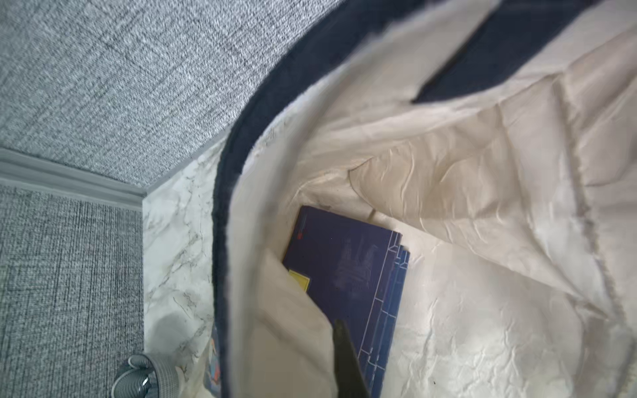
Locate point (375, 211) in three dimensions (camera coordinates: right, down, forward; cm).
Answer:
(5.5, 0.9, 24.4)

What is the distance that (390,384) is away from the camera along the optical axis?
0.216 meters

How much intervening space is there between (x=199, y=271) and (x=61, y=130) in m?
0.324

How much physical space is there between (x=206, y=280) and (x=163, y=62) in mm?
332

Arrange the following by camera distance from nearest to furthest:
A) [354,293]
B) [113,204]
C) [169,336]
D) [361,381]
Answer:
[361,381] < [354,293] < [169,336] < [113,204]

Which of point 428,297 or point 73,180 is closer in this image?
point 428,297

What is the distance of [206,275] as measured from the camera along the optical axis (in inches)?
14.83

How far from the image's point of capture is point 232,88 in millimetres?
408

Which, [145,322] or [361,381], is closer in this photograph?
[361,381]

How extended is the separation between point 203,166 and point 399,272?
0.409 metres

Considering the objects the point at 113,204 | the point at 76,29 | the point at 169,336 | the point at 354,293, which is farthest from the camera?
the point at 113,204

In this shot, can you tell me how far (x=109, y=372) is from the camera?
395mm

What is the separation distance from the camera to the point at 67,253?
412 millimetres

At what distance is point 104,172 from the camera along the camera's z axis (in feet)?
1.558

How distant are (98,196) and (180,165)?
0.588ft

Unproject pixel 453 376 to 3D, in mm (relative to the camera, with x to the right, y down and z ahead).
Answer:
(114, 145, 198)

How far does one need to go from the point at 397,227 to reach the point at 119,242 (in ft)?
1.945

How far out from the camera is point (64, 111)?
0.354 m

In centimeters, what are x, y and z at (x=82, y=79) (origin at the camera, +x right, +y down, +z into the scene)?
(-36.0, -17.2, 32.9)

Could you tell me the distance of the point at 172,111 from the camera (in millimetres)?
412

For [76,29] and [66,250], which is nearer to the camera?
[76,29]

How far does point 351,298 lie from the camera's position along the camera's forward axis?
210 mm

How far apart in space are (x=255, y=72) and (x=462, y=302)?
442 mm
